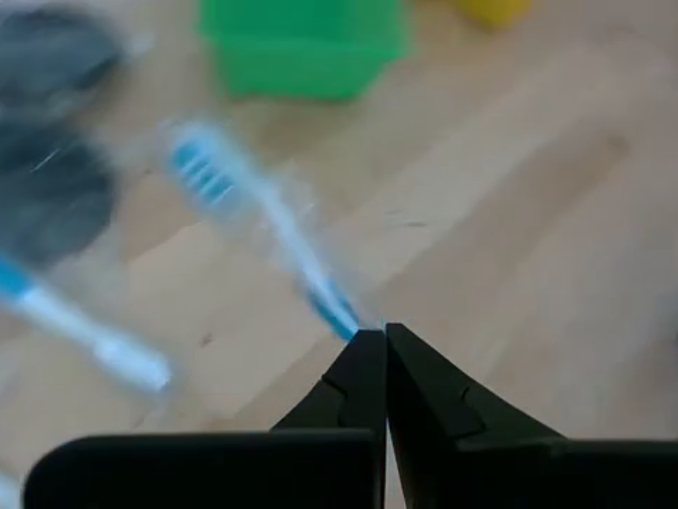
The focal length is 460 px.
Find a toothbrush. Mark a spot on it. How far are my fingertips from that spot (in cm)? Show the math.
Where the fingertips would meet: at (382, 339), depth ≈ 11.0 cm
Toothbrush: at (140, 365), depth ≈ 22.8 cm
Ahead = object depth − fingertip depth = 22.8 − 11.0 = 11.8 cm
Right of the fingertips ≈ -11.0 cm
Down from the fingertips ≈ 3.4 cm
Total distance = √(ahead² + right² + down²) = √(11.8² + (-11.0)² + 3.4²) = 16.5 cm
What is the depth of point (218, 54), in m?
0.24
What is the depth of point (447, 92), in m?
0.33
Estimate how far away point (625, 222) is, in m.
0.32
